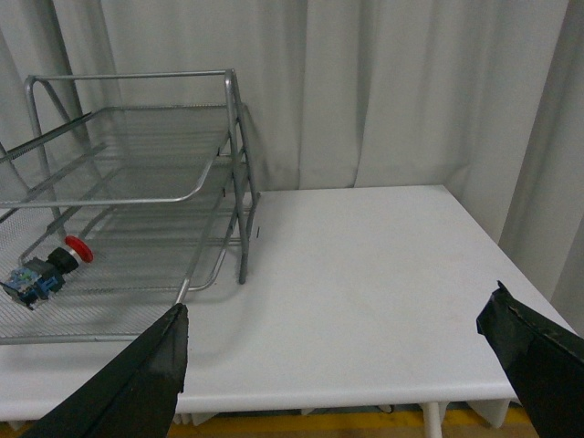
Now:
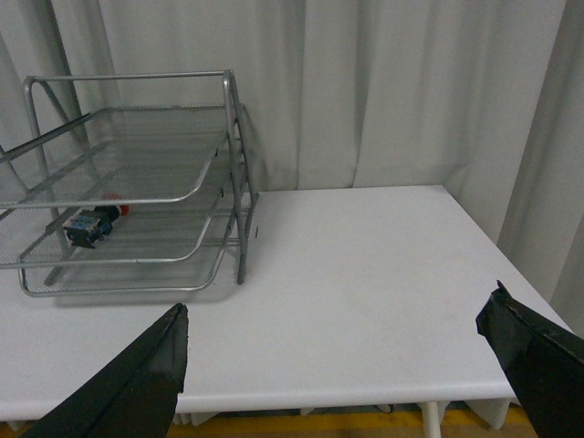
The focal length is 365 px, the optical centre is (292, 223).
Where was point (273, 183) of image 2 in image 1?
[274, 183]
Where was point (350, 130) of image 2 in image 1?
[352, 129]
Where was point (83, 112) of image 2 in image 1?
[84, 111]
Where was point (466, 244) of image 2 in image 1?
[468, 244]
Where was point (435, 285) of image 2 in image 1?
[437, 285]
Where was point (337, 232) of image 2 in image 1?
[338, 232]
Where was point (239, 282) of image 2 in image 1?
[241, 282]
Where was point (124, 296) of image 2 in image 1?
[125, 295]
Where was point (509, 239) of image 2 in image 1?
[511, 239]
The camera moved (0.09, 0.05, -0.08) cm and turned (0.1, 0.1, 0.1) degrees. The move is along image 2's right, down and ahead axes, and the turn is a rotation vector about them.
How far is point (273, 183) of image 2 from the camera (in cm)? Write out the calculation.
Match in image 1: (274, 183)
Lens distortion: small
Corrected for the turn = (274, 183) rotated by (-0.1, -0.1, -0.1) degrees = (273, 184)
Disparity in y = 184 - 183 = 1 px, too small to triangulate
Estimated depth ≈ 75.1 cm
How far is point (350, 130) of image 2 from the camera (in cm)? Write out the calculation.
Match in image 1: (352, 129)
Lens distortion: small
Corrected for the turn = (352, 129) rotated by (-0.1, -0.1, -0.1) degrees = (351, 130)
Disparity in x = 351 - 350 = 1 px, too small to triangulate
Estimated depth ≈ 69.1 cm
